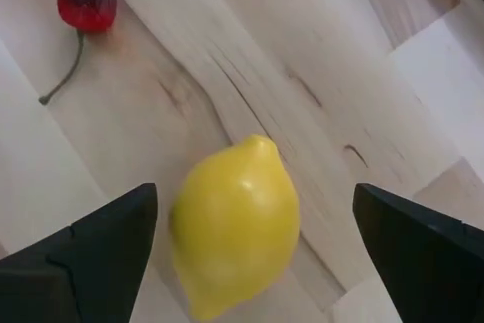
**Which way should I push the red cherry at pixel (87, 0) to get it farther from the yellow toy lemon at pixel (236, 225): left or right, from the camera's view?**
left

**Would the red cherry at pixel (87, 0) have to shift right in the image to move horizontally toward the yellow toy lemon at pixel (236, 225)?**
yes

